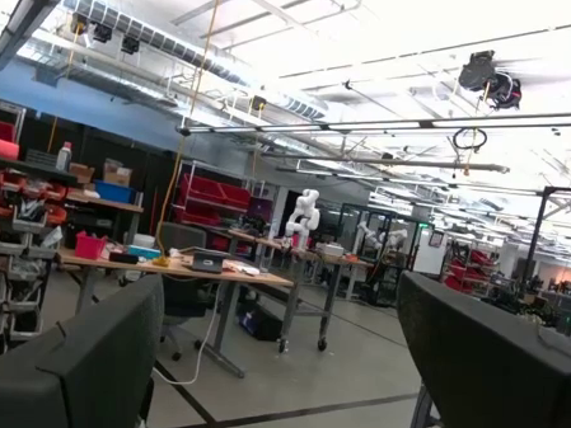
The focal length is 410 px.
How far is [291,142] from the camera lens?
18.287 ft

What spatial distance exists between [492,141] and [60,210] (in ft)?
14.80

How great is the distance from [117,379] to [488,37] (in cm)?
426.9

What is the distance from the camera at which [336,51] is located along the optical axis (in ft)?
14.16

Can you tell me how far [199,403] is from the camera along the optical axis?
2.51 meters

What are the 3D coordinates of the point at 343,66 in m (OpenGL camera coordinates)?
(0.617, 1.596, -4.577)

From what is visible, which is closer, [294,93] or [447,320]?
[447,320]

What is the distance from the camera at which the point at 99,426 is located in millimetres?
67

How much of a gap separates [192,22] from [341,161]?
8.470 ft

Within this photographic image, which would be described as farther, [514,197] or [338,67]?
[514,197]

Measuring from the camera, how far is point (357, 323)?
550.7 centimetres

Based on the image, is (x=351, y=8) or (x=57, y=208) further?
(x=351, y=8)

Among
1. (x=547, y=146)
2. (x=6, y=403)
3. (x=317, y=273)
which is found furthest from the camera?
(x=317, y=273)

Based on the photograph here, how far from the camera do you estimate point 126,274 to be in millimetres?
4466

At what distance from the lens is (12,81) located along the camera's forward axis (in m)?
4.22

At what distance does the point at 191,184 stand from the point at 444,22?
3.10 m

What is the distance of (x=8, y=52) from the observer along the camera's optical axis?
378.3 centimetres

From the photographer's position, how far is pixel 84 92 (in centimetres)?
464.3

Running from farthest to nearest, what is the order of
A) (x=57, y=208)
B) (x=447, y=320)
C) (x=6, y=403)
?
(x=57, y=208), (x=447, y=320), (x=6, y=403)

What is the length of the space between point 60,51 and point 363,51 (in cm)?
324.9

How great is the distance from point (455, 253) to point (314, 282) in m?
1.97

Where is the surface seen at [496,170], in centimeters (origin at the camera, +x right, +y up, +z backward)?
(233.7, 48.0, -488.3)

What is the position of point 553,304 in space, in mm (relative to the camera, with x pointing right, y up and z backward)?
(2293, -781, -3789)
